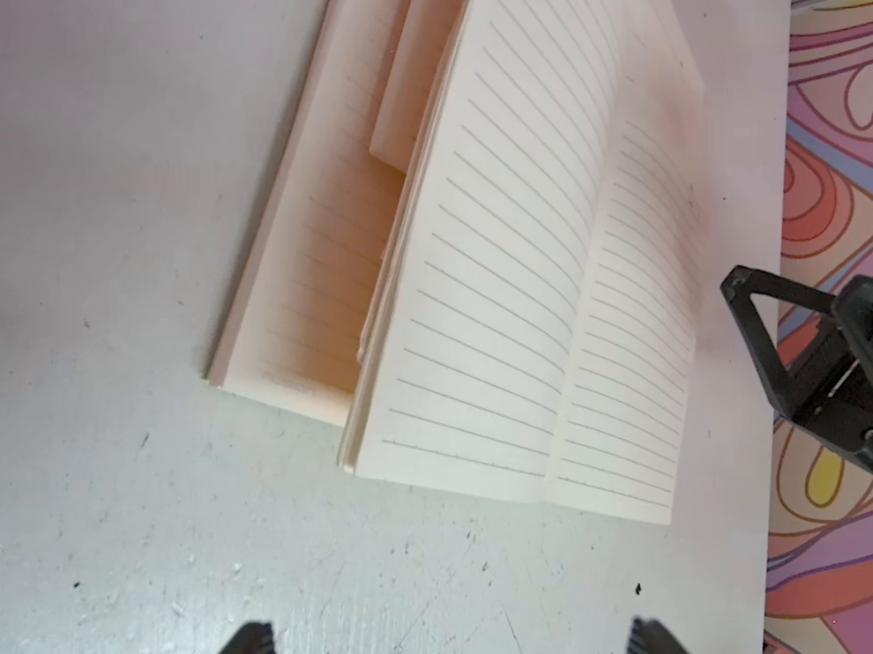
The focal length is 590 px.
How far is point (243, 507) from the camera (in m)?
0.18
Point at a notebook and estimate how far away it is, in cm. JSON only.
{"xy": [469, 300], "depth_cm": 18.1}
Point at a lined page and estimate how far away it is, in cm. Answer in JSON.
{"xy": [633, 345], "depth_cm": 35.8}
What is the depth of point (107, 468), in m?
0.15
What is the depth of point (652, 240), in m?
0.37
